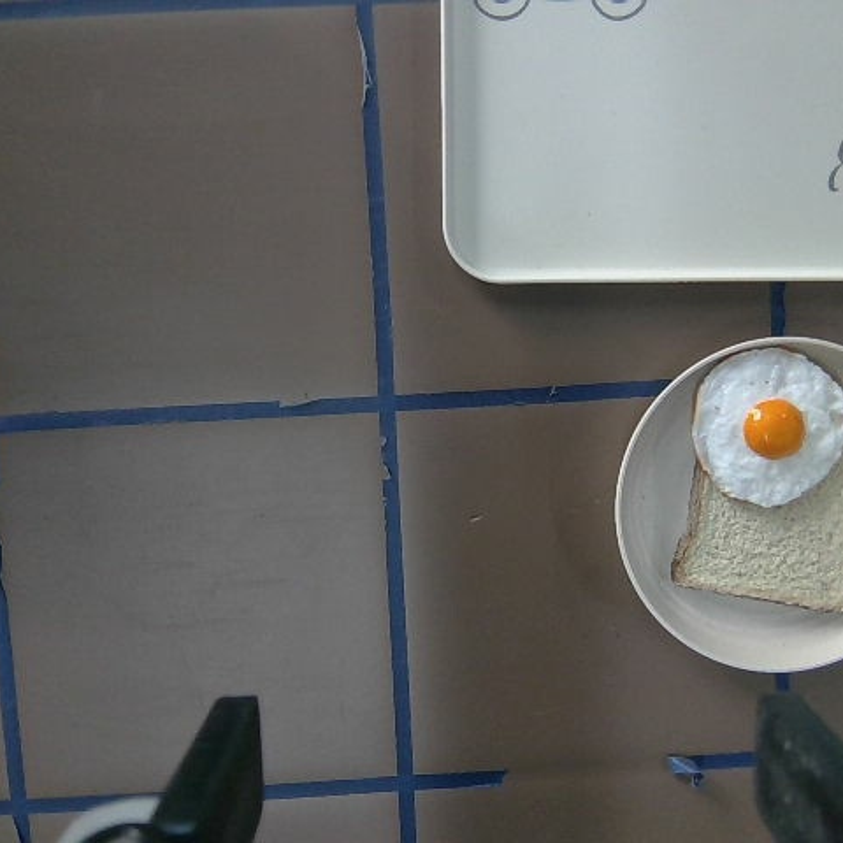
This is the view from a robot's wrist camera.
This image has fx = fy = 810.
the bread at (x=791, y=554) fingertip range = 384 mm
lateral correction for the plate at (x=743, y=633) = right
end effector approach distance the plate at (x=743, y=633) = 329 mm
